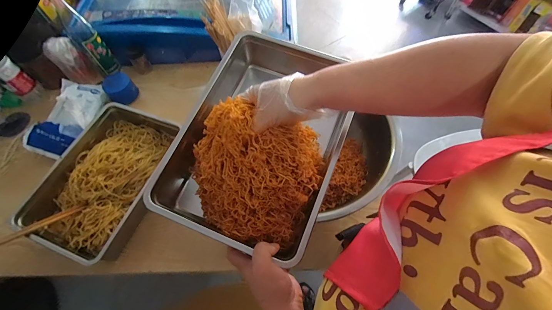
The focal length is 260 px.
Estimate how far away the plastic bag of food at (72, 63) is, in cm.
74.3
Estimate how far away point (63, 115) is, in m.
0.652
